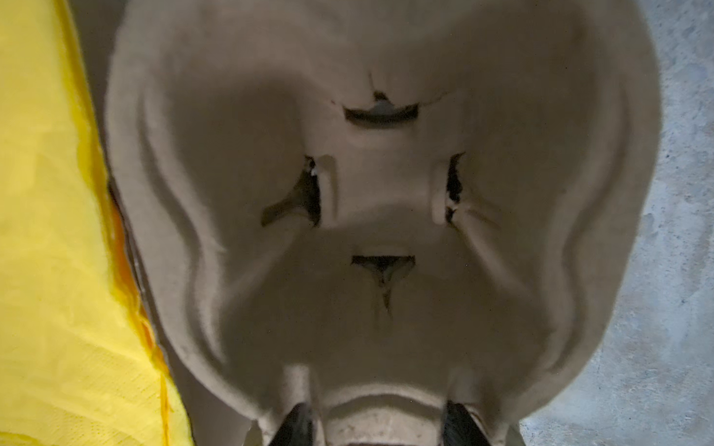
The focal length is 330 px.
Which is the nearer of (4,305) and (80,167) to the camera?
(80,167)

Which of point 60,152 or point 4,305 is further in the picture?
point 4,305

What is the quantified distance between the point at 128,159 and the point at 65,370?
11.1 centimetres

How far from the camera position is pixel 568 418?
0.17 m

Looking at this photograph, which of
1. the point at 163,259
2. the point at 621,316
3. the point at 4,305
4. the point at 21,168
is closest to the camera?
the point at 163,259

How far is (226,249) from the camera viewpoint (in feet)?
0.26

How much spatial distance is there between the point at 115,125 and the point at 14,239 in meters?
0.08

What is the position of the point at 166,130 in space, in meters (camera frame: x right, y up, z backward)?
(-0.037, 0.016, -0.066)

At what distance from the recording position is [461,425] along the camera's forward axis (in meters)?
0.08

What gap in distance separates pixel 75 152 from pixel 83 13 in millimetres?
30

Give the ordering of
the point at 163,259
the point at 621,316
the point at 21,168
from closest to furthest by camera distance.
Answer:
1. the point at 163,259
2. the point at 21,168
3. the point at 621,316

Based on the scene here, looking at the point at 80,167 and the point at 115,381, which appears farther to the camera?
the point at 115,381

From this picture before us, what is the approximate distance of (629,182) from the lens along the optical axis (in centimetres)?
6.1

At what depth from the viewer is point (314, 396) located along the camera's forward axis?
8.6 centimetres

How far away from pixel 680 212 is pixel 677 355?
74mm

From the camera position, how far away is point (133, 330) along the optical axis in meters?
0.11

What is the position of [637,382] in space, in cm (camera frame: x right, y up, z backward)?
(14.8, -7.9, -16.3)

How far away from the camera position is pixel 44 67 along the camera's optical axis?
8.0cm

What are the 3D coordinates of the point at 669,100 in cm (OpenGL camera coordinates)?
(12.2, 4.5, -12.4)

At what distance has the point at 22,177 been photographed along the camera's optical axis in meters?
0.10

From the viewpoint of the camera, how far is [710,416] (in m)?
0.17

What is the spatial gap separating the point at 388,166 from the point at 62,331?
12.8 centimetres

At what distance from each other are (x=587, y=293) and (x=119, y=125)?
3.94 inches
